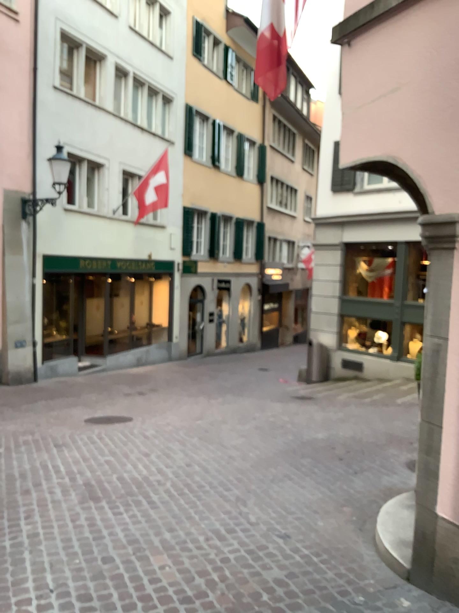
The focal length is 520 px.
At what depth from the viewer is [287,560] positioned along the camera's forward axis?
344cm

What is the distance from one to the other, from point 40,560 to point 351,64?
4008mm

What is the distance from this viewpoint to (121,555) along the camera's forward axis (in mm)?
3393

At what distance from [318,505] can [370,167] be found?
2762 mm

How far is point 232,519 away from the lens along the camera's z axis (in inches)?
157

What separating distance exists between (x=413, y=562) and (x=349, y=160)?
2.69m

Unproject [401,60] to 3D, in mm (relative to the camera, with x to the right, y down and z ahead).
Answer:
(1090, -1557, 3297)

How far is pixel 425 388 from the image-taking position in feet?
10.2

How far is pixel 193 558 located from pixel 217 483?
1.32m

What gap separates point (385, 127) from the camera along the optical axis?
3422 millimetres

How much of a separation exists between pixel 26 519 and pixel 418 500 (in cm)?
276

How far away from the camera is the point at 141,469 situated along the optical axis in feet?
16.3

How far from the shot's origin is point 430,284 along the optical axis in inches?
118

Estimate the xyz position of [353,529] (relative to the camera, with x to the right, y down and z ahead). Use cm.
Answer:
(94, 171, 395)

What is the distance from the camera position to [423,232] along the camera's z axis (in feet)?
9.91

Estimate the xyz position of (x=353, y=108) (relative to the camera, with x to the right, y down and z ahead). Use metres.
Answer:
(0.89, -1.42, 3.74)

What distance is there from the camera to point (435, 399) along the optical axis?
3018 mm
